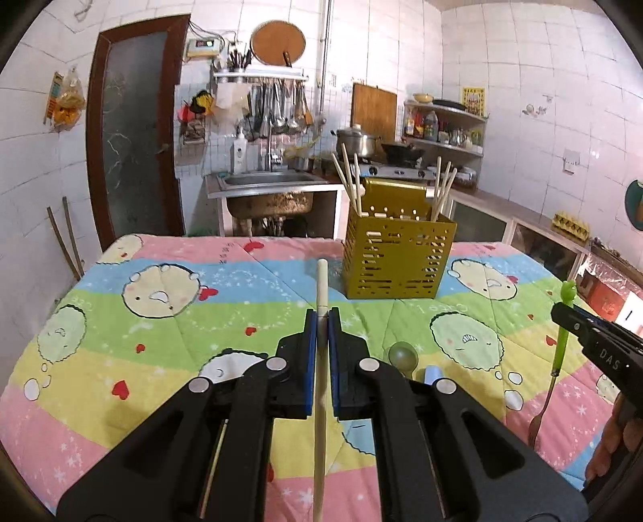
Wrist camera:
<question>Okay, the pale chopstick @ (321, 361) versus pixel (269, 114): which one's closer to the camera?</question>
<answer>The pale chopstick @ (321, 361)</answer>
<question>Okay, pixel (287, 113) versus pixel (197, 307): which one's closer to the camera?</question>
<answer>Pixel (197, 307)</answer>
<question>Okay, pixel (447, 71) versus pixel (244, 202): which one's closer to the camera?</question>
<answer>Pixel (244, 202)</answer>
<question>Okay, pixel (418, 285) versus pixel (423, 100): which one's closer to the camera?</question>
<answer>Pixel (418, 285)</answer>
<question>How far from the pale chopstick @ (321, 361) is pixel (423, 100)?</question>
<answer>222 centimeters</answer>
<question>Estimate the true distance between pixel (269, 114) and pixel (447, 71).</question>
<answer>190 centimeters</answer>
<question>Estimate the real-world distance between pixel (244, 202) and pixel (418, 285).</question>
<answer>94 centimeters</answer>
